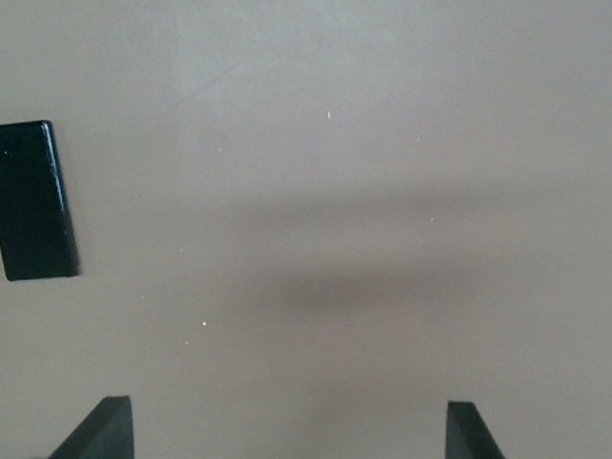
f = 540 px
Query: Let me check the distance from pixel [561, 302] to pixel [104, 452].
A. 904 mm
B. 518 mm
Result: B.
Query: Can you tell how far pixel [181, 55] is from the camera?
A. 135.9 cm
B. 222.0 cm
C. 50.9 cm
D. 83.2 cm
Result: C.
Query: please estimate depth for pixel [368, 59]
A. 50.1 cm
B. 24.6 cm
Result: A.
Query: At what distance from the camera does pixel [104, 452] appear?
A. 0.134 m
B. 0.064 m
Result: A.
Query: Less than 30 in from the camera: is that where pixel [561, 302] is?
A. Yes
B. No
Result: A.
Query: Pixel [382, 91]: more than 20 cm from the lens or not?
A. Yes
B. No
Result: A.
